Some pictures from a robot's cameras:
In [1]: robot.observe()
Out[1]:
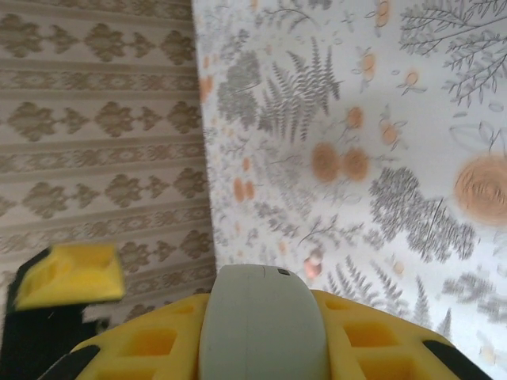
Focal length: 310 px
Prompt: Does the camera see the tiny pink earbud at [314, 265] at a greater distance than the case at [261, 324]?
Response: Yes

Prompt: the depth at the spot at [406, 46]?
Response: Around 211 millimetres

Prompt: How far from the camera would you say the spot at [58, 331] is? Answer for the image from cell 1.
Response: Around 183 millimetres

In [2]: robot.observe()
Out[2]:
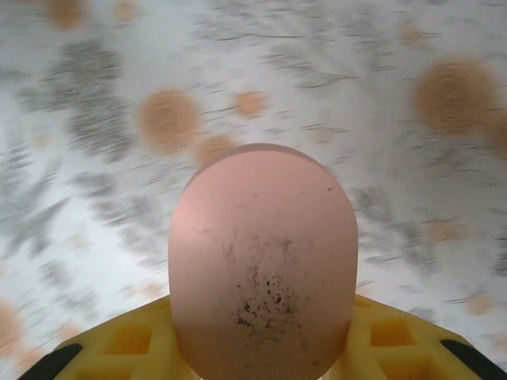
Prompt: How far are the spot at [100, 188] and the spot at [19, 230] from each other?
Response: Around 69 millimetres

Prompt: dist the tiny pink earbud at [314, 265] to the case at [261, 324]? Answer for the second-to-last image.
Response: Around 286 millimetres

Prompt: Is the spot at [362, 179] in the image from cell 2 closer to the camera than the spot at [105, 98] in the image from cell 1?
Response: Yes

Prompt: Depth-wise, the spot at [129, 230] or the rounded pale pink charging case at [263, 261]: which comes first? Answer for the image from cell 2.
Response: The rounded pale pink charging case at [263, 261]

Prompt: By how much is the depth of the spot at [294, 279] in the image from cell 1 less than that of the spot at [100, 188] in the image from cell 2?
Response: 124 millimetres

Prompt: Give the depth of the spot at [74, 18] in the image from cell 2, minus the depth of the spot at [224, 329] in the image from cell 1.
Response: 139 millimetres

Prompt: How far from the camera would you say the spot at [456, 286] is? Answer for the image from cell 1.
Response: Around 202 millimetres

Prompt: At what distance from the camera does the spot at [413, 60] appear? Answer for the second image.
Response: Around 179 millimetres

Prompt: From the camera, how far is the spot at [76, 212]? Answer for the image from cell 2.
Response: Around 210 millimetres

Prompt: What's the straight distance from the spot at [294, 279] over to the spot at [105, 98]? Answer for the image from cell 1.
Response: Around 621 millimetres

